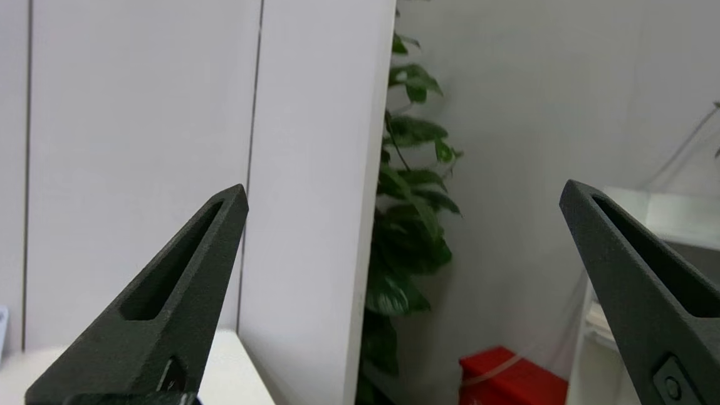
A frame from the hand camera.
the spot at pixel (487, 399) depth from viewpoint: 110.7 centimeters
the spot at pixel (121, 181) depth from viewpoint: 82.0 centimeters
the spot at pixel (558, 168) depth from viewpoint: 113.9 centimeters
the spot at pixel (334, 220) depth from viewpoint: 71.5 centimeters
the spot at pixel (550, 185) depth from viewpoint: 115.6 centimeters
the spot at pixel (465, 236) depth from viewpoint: 142.1 centimeters
